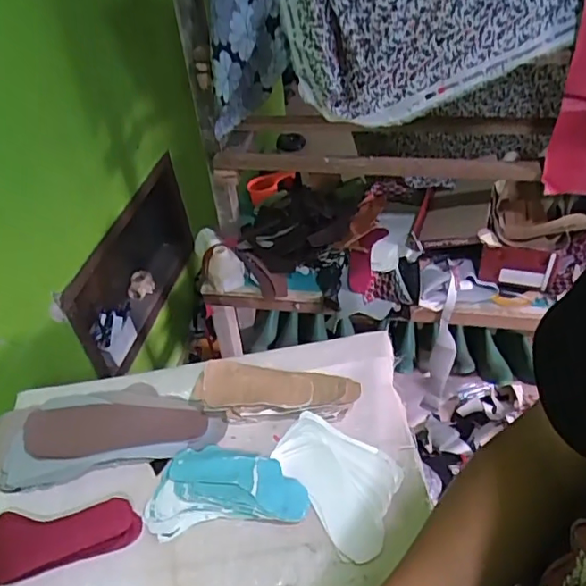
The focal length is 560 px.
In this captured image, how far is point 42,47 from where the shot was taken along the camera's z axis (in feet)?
3.743

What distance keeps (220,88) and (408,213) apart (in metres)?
0.488

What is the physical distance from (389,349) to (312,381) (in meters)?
0.150

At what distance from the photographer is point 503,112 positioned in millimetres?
1171

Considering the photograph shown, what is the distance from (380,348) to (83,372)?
762 millimetres

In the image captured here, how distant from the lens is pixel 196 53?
1.034 metres

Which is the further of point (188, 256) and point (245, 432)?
point (188, 256)

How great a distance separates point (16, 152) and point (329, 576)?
983mm

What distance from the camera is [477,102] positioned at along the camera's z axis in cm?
116.0

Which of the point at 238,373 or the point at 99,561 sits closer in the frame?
the point at 99,561

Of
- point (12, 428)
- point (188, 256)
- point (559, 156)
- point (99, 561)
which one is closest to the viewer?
point (99, 561)

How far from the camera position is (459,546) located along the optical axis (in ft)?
1.476

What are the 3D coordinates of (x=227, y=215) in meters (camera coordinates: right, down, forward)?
(-0.155, -0.182, 1.323)

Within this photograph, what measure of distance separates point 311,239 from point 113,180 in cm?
59.7

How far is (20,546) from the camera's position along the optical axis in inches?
27.64

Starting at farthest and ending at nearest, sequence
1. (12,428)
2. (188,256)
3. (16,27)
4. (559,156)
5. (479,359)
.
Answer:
(188,256) > (479,359) > (16,27) > (559,156) > (12,428)

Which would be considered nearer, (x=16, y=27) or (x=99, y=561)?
(x=99, y=561)

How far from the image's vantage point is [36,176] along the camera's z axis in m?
1.193

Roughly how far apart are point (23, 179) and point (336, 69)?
69.0cm

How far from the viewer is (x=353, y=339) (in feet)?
3.009

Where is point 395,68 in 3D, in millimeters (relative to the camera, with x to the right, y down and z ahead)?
(165, -362, 905)

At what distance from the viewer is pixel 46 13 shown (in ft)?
3.595

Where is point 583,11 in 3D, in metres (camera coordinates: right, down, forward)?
(0.428, -0.415, 0.826)
